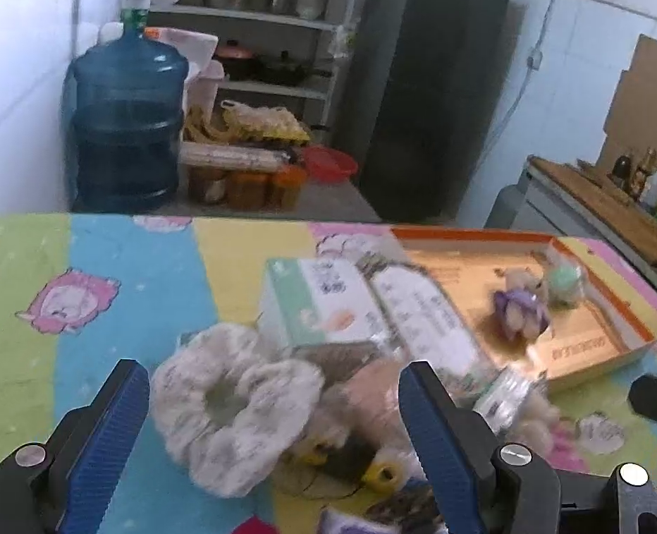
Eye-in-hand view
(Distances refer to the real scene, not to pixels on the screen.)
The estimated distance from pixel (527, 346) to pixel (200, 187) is 87 cm.
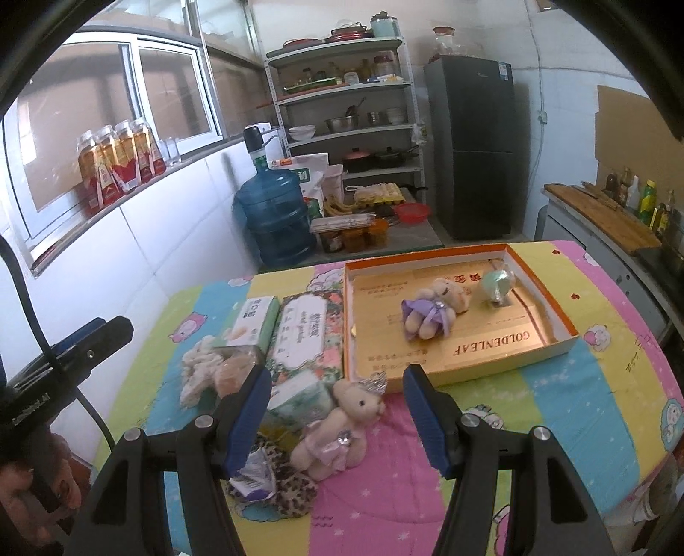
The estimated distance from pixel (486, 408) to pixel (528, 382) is 7 cm.
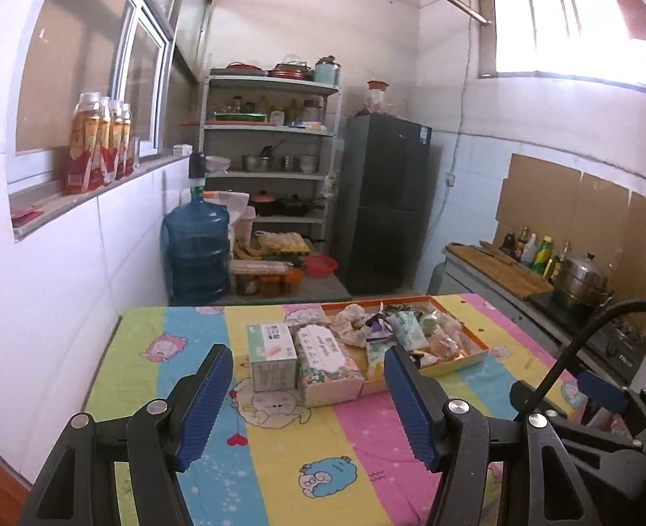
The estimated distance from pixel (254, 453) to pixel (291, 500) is 8 cm.
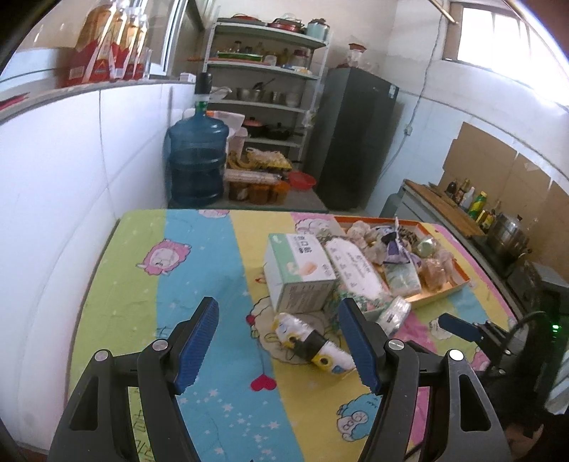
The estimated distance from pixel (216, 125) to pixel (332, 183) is 153 cm.
